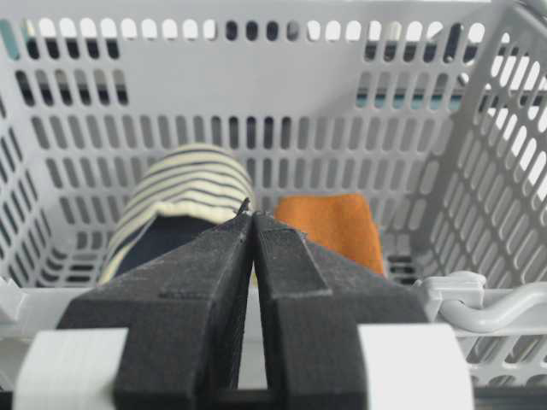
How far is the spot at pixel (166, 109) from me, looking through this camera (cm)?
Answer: From the lens, the spot at pixel (166, 109) is about 47.7 cm away.
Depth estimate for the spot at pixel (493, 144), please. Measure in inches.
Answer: The distance from the camera to the spot at pixel (493, 144) is 16.7 in.
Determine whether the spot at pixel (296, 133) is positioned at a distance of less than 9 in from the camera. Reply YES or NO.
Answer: NO
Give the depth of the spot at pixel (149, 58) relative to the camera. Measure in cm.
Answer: The spot at pixel (149, 58) lies at roughly 44.4 cm from the camera.
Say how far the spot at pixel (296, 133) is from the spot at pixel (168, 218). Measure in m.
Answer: The actual distance between the spot at pixel (296, 133) and the spot at pixel (168, 218) is close to 0.156 m.
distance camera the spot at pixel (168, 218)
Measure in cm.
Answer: Relative to the camera, the spot at pixel (168, 218) sits at a depth of 40.1 cm.
